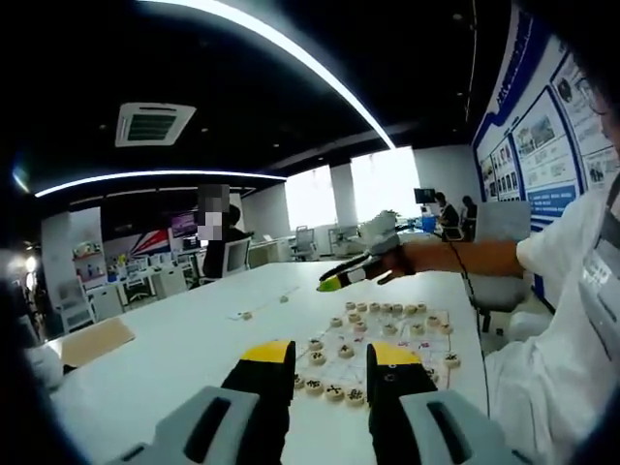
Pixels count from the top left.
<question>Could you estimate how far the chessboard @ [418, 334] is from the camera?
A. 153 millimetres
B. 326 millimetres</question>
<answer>B</answer>
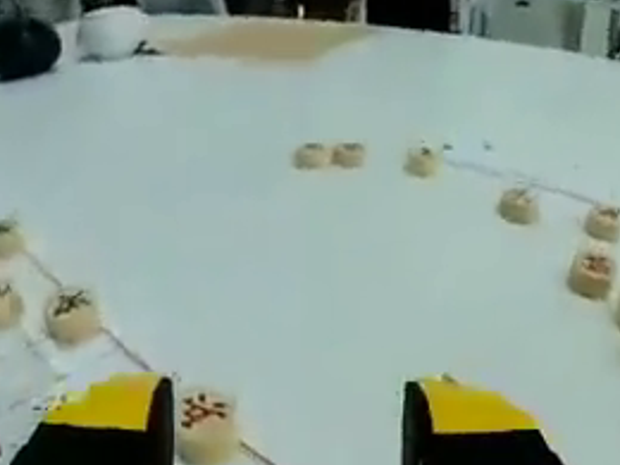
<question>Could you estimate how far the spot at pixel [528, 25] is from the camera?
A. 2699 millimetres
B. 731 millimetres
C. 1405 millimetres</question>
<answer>A</answer>
